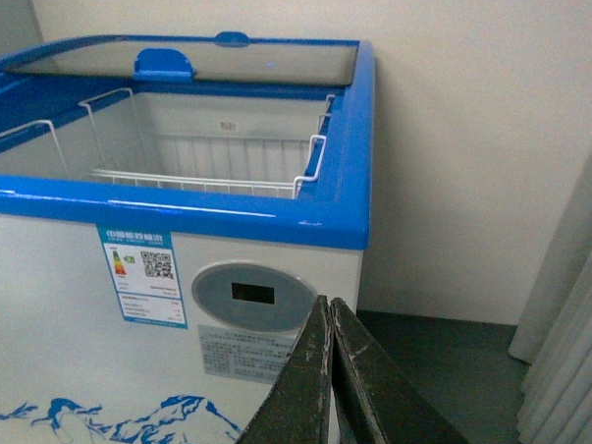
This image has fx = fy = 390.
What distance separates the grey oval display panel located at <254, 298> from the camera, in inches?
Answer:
13.1 in
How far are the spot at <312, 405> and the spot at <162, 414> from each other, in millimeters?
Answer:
455 mm
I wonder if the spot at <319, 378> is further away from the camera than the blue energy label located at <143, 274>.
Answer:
no
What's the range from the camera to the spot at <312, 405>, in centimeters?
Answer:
6.5 cm
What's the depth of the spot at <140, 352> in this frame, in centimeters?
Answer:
39.6 cm
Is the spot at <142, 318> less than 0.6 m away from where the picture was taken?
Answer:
yes
